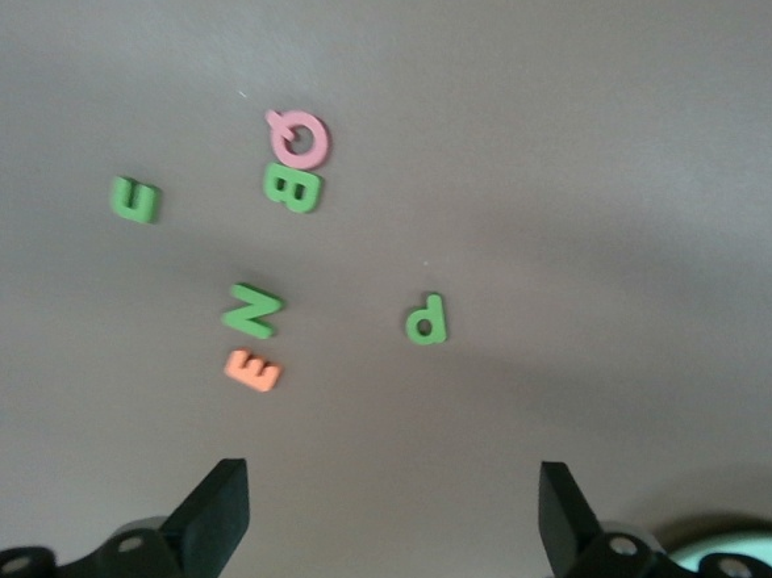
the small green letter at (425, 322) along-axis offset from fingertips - 174 millimetres.
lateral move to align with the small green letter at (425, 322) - 10 millimetres right.
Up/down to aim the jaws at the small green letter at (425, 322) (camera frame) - Up.
